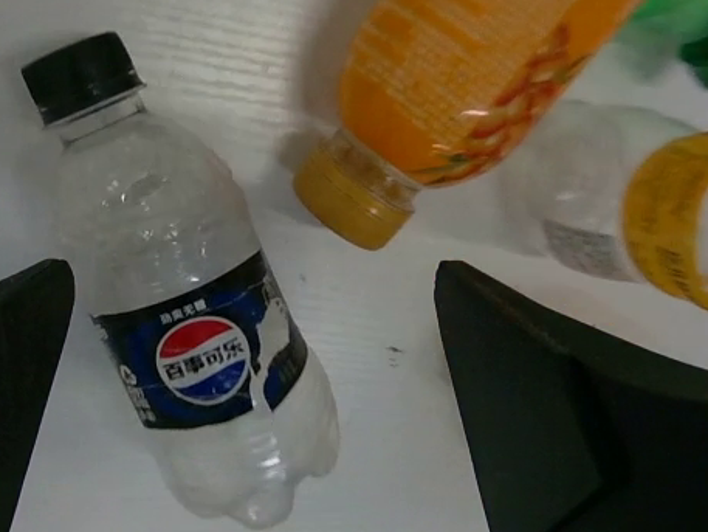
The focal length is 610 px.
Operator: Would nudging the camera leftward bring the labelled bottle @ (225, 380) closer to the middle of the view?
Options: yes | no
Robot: yes
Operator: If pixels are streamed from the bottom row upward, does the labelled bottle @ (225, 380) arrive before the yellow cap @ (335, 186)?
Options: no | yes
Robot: yes
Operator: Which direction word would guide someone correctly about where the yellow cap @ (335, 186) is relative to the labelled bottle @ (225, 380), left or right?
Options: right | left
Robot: right
